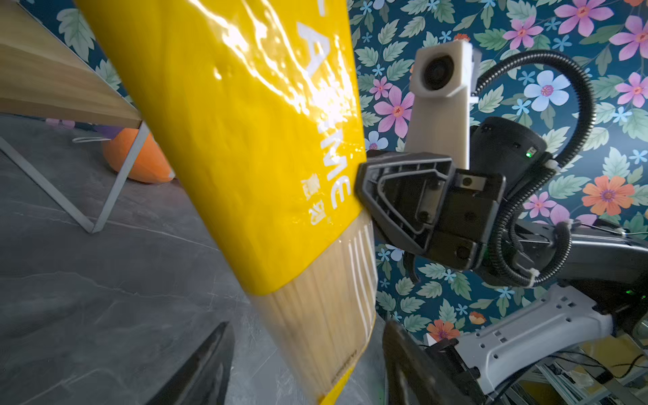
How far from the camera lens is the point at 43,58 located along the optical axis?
210 mm

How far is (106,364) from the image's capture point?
0.687 ft

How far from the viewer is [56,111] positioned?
176 mm

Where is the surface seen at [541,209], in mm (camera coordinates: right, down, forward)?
(581, 11, 569)

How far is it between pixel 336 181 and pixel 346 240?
30mm

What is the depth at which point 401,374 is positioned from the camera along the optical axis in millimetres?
78

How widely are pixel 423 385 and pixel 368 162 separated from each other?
91 mm

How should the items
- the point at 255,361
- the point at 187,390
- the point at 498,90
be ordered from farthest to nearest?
1. the point at 498,90
2. the point at 255,361
3. the point at 187,390

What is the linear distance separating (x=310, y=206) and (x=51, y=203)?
37.9 cm

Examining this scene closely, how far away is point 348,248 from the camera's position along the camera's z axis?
120 mm

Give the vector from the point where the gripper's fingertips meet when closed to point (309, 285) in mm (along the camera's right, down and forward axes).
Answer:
(0, -16, 10)

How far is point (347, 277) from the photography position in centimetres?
12.2

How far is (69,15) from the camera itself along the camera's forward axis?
34.8 centimetres

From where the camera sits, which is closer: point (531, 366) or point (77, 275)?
point (77, 275)

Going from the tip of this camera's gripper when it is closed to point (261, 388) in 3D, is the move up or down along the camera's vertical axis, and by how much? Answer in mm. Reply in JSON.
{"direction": "down", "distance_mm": 167}

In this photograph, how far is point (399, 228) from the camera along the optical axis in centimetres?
13.9

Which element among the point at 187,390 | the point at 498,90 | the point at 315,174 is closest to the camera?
the point at 187,390

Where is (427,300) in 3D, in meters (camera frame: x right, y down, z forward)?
(0.347, 0.267, 0.675)

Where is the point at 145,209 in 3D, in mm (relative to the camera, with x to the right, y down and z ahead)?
(-278, 7, 379)

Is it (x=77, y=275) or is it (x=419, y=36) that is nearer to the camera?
(x=77, y=275)

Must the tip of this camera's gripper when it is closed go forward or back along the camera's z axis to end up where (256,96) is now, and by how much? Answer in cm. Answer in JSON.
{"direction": "back", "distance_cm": 2.2}

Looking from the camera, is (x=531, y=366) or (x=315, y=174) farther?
(x=531, y=366)

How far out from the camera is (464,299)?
0.64m

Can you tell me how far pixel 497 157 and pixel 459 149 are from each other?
70mm

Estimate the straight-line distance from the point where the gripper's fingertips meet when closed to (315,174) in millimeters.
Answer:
63

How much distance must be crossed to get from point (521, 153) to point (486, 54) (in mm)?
575

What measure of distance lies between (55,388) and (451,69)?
0.38 metres
